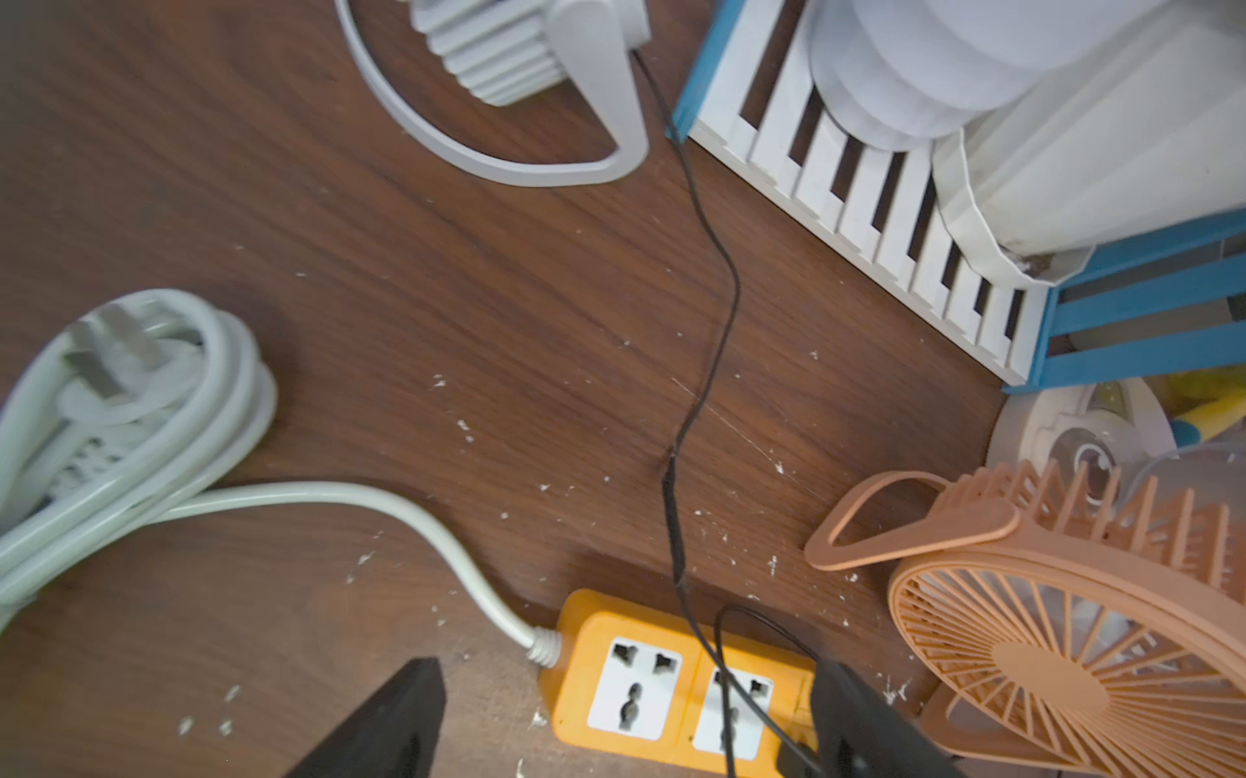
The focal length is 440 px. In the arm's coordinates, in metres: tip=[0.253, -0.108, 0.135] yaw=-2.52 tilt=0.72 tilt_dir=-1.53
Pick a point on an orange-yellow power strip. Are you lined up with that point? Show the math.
Orange-yellow power strip: pixel (633, 695)
Going straight down, the gripper lands at: (515, 564)
Offset right in the picture ~ 0.042 m
Offset up in the picture ~ -0.047 m
Picture right, in the arm's axes = (cos(yaw), sin(yaw)) = (cos(-2.52), sin(-2.52)) = (-0.813, -0.582)
Picture up, in the arm's axes = (-sin(yaw), cos(yaw)) = (0.582, -0.813)
Move = offset right * picture right + offset up * picture up = 0.042 * (-0.813, -0.582) + (-0.047) * (0.582, -0.813) = (-0.061, 0.014) m
Target = tip + move = (0.253, -0.108) + (-0.061, 0.014) = (0.192, -0.094) m
Length of the move = sqrt((-0.061)**2 + 0.014**2) = 0.063 m
Lined up (within 0.02 m)? 0.063 >= 0.02, so no
